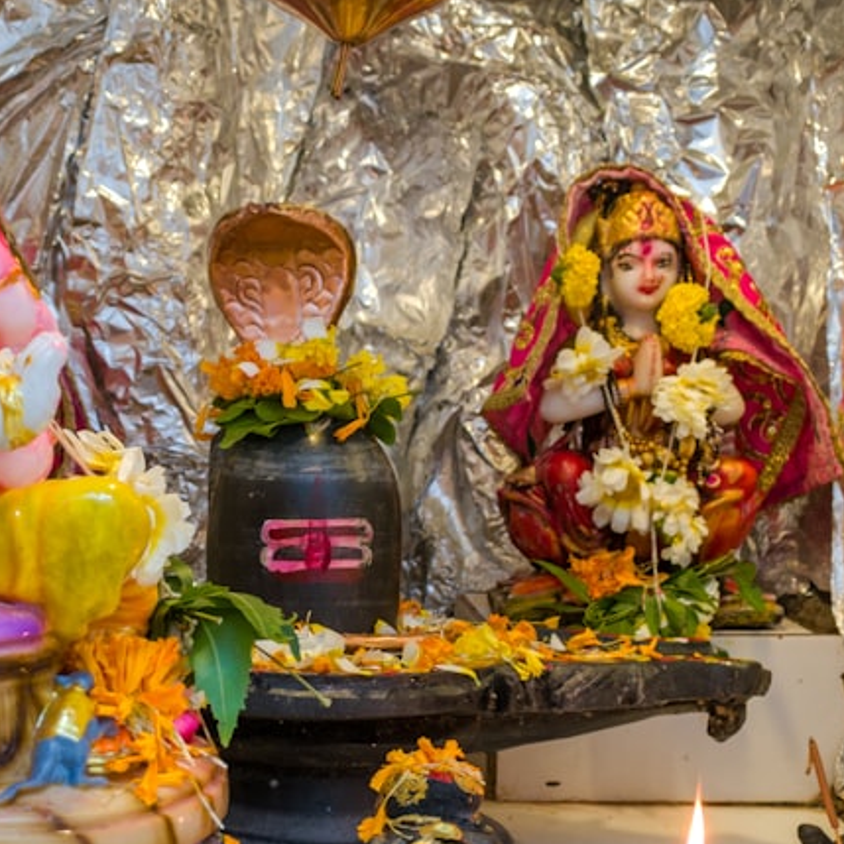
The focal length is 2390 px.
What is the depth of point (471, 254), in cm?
187.7
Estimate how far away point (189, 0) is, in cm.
175.7
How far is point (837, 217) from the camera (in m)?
1.832
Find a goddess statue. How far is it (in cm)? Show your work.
Position in the image: (650, 390)
Endpoints: (626, 166), (665, 567)
Apparent span = √((665 − 626)² + (567 − 166)²) = 403 px
Real span ≈ 28.5 cm
Depth = focal length × real span ÷ apparent span = 2390 × 28.5 ÷ 403 = 169.0 cm
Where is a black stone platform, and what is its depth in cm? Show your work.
Position in the image: (386, 713)
Endpoints: (229, 827), (756, 662)
Apparent span = √((756 − 229)² + (827 − 662)²) = 552 px
Real span ≈ 33.2 cm
Depth = focal length × real span ÷ apparent span = 2390 × 33.2 ÷ 552 = 143.7 cm
